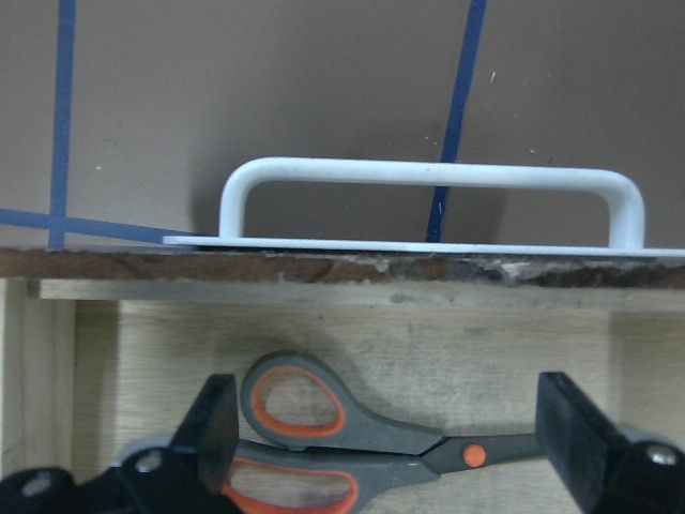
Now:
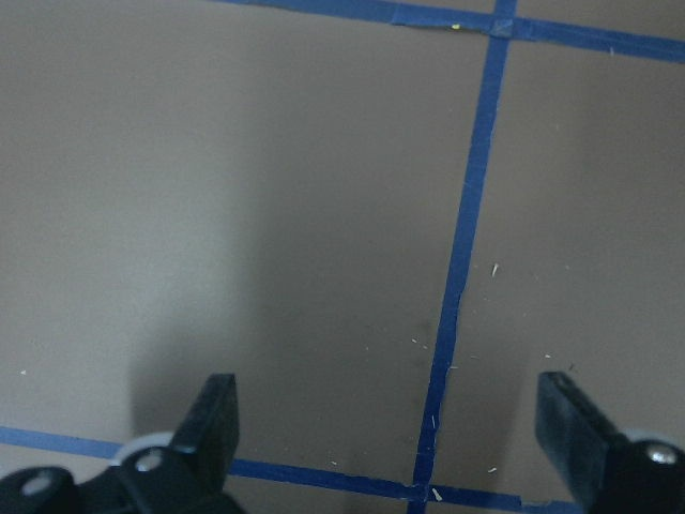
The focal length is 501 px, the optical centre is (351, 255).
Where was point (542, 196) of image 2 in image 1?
[530, 14]
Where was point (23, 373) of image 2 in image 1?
[98, 168]
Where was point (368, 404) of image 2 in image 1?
[389, 193]
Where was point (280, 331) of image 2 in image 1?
[317, 130]
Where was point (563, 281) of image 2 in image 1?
[546, 87]
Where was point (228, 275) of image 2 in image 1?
[274, 81]
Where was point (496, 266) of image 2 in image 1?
[493, 74]
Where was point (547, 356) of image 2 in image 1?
[532, 150]
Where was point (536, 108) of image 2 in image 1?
out of view
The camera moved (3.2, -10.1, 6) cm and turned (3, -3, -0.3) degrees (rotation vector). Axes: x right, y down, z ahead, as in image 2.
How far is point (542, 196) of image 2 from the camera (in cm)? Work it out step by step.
Same point in image 1: (530, 14)
Lens distortion: small
Corrected for the turn = (530, 14) rotated by (-3, 3, 0.3) degrees = (557, 42)
Disparity in y = 42 - 196 = -154 px
Pixels from centre = 42 - 255 = -213 px
Depth = (focal length * move down - pixels from centre * move ahead) / disparity = (501 * (-10.1) - (-213) * 6) / (-154) = (-5060.1 - (-1278)) / (-154) = -3782.1 / (-154) = 24.6 cm
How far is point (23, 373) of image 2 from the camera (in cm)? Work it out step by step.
Same point in image 1: (98, 168)
Lens distortion: small
Corrected for the turn = (98, 168) rotated by (-3, 3, 0.3) degrees = (132, 195)
Disparity in y = 195 - 373 = -178 px
Pixels from centre = 195 - 255 = -60 px
Depth = (focal length * move down - pixels from centre * move ahead) / disparity = (501 * (-10.1) - (-60) * 6) / (-178) = (-5060.1 - (-360)) / (-178) = -4700.1 / (-178) = 26.4 cm
